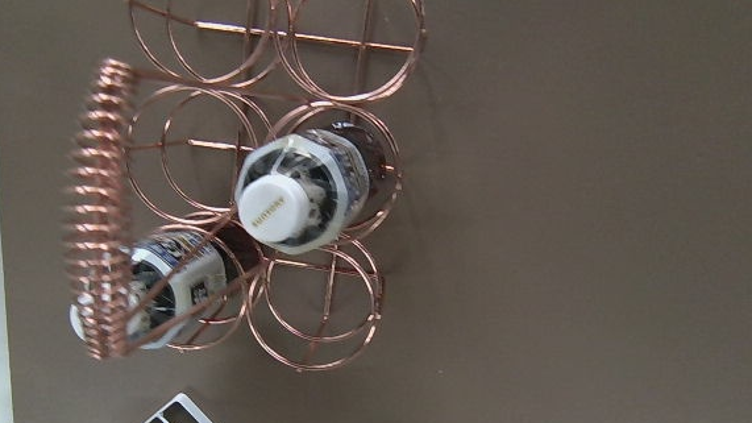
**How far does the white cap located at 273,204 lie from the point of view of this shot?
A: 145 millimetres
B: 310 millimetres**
B

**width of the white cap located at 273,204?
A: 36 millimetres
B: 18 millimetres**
A

